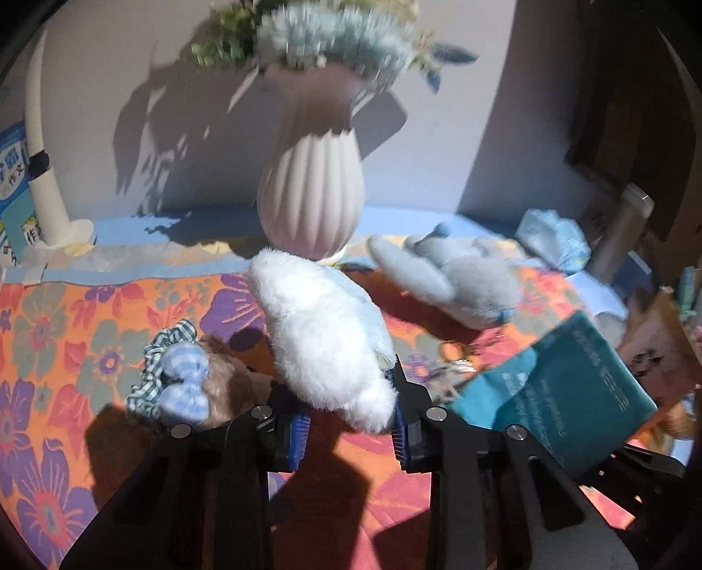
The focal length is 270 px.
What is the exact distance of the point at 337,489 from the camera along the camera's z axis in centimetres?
10.9

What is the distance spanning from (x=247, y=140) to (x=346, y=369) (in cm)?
30.6

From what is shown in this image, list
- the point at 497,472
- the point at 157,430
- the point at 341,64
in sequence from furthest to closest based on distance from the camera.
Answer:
1. the point at 341,64
2. the point at 157,430
3. the point at 497,472

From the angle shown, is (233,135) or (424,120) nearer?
(233,135)

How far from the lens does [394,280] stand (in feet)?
0.634

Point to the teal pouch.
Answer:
(567, 390)

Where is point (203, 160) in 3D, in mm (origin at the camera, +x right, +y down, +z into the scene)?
(-180, -155, 273)

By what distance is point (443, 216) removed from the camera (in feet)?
1.276

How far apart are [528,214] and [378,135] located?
24.8 centimetres

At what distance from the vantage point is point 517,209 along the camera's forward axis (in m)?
0.420

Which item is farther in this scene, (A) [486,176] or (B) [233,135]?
(A) [486,176]

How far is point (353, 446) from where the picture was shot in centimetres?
12.9

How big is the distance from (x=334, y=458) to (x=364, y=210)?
0.302 metres

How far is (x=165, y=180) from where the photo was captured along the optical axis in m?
0.271

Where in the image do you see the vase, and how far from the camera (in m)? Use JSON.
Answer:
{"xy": [312, 192], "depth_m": 0.186}

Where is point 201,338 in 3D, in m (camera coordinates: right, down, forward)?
(-0.098, 0.035, 0.156)

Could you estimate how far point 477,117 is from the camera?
0.295 meters

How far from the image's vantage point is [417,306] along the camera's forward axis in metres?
0.218

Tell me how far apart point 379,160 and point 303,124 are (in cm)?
18.0
